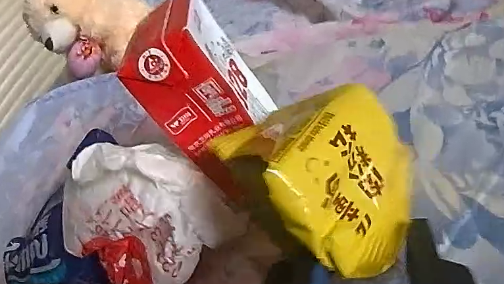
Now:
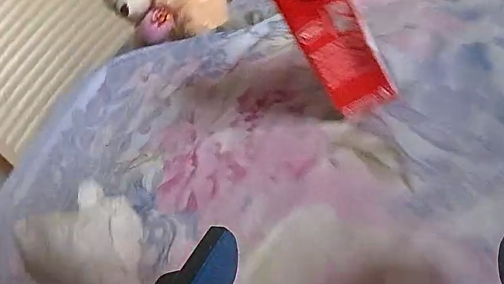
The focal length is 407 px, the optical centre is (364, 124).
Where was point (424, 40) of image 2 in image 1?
hidden
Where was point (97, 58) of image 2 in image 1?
[48, 75]
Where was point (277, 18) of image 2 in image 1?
hidden
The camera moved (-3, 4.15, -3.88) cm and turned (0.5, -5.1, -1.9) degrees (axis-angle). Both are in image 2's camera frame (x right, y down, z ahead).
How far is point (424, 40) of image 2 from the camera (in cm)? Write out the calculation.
In image 1: hidden, so can't triangulate
Depth by eye ≈ 23.6 cm
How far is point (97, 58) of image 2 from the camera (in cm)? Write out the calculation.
In image 1: (48, 75)
Lens distortion: too large to triangulate
Depth by eye ≈ 123.2 cm
